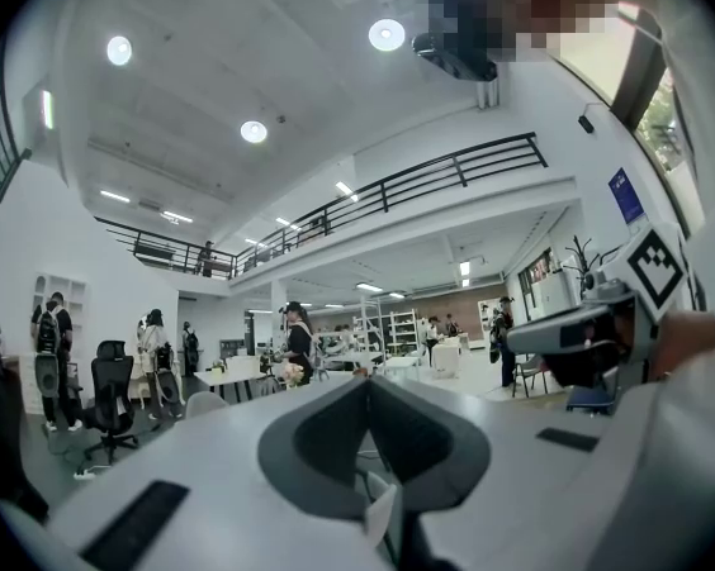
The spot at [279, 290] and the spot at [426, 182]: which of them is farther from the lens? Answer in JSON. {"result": "spot at [279, 290]"}
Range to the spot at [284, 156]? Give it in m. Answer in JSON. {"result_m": 4.30}
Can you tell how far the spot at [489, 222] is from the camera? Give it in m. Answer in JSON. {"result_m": 2.12}
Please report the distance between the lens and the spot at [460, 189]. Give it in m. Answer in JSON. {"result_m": 2.16}
